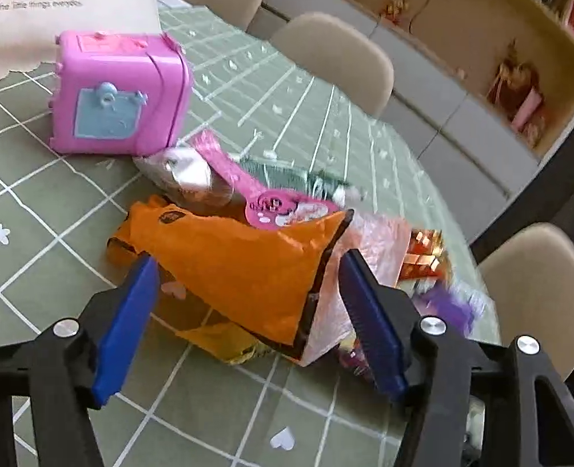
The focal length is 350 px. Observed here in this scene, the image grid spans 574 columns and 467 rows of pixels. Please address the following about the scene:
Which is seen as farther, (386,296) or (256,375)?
(256,375)

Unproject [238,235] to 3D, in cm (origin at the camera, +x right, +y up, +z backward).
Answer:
(-2.0, -0.1, -14.7)

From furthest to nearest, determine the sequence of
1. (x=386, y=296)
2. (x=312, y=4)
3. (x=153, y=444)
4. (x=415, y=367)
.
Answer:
(x=312, y=4) > (x=153, y=444) > (x=386, y=296) > (x=415, y=367)

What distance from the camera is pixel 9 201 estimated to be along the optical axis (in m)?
0.156

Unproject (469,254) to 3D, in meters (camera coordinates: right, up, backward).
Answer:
(0.284, -0.043, -0.497)

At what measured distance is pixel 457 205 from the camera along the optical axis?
1287 mm

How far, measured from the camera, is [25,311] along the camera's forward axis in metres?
0.132

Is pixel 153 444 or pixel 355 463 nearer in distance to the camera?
pixel 153 444

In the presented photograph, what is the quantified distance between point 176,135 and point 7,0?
204 millimetres

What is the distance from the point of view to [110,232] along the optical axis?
19.1 cm

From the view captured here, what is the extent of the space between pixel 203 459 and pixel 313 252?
0.113m

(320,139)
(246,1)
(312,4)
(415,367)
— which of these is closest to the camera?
(415,367)

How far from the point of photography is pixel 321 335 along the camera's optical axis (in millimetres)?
143

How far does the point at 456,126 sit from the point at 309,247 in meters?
1.250

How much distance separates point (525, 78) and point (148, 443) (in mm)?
1657

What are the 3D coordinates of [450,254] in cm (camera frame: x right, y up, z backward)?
(22.6, -3.6, -45.1)

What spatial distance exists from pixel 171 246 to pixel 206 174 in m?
0.051

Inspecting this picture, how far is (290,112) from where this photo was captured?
465mm

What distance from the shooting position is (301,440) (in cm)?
17.4

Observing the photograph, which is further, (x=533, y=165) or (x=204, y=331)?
(x=533, y=165)

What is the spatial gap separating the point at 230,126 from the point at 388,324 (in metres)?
0.308

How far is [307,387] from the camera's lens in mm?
201

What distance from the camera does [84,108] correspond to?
6.95 inches
